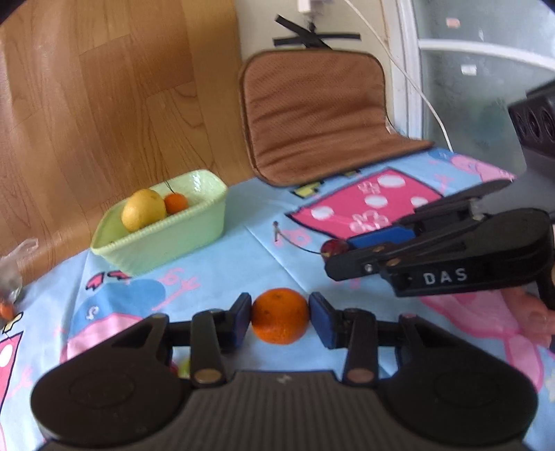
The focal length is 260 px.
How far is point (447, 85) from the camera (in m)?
0.448
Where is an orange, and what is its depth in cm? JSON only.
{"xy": [280, 315], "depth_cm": 13.5}
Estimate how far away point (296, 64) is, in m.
0.414
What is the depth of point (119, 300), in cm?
22.5
